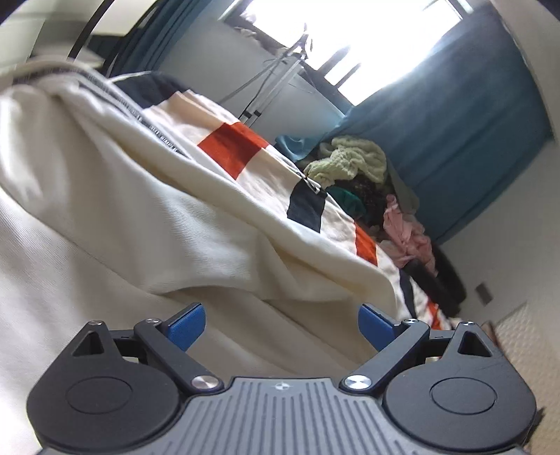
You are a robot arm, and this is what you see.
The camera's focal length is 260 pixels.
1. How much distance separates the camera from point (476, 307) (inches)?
57.9 inches
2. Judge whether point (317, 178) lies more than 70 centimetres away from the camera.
yes
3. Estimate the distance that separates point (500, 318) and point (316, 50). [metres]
2.171 metres
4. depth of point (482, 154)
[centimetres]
151.3 centimetres
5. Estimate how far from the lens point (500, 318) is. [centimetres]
125.8 centimetres
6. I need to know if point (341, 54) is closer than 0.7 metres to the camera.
no
